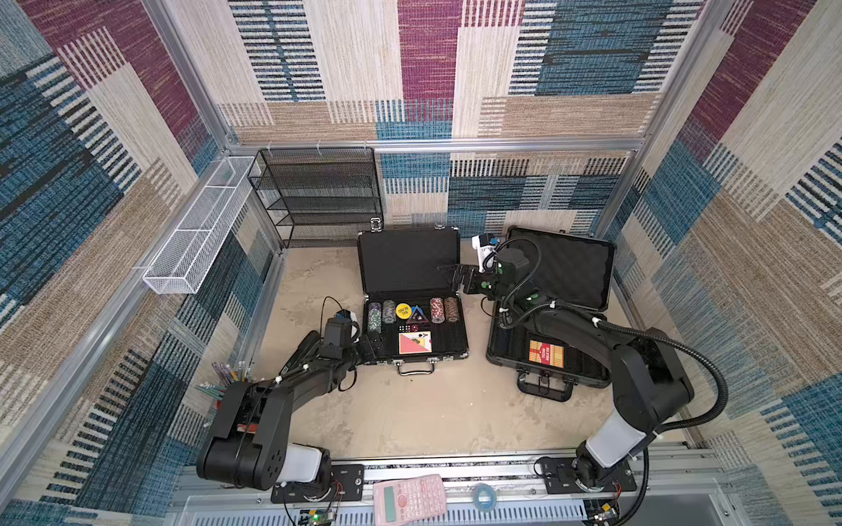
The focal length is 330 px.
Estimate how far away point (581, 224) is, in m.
1.231
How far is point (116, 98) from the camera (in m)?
0.618
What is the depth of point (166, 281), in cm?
68.7
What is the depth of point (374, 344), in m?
0.853
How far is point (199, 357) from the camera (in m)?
0.838
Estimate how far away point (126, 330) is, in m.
0.635
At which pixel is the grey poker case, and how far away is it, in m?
(547, 358), 0.904 m
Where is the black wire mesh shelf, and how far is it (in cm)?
(318, 194), 111.6 cm
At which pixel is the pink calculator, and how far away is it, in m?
(396, 502), 0.709 m
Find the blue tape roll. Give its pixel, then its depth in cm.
(484, 496), 73.9 cm
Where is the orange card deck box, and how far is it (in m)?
(547, 353), 0.915 m
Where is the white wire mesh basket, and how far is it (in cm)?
(180, 266), 71.3 cm
